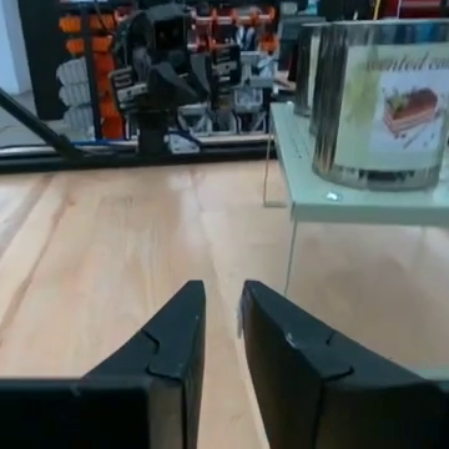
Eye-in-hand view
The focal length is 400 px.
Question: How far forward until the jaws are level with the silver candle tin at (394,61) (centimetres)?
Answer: roughly 13.0 centimetres

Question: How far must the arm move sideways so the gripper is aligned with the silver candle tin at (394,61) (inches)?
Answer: 3.9 inches to the right

